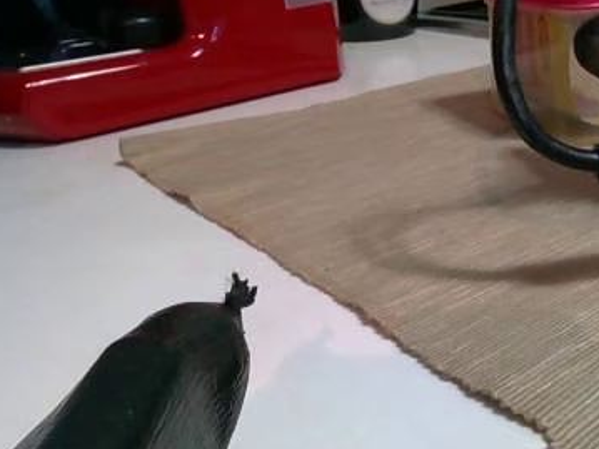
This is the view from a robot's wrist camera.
distance from pixel x=446, y=289 to pixel x=589, y=257, in cm? Just the number.
4.5
What is the Euclidean distance between pixel x=551, y=413 and pixel x=55, y=424, in cm? Just the number.
10.1
Along the camera's depth axis, how much farther is pixel x=307, y=121 than pixel x=55, y=424, in cm? Just the number.
30.3
Could you check which is nearer to the camera, pixel x=551, y=413 or pixel x=589, y=257?
pixel x=551, y=413
What's the straight distance from pixel x=307, y=121 over to pixel x=329, y=416, in cm? Just the number.
24.7
please estimate depth for pixel x=446, y=289
Answer in cm. Just the number.
18.2
Who's farther from the camera here, pixel x=326, y=182 or pixel x=329, y=416?
pixel x=326, y=182
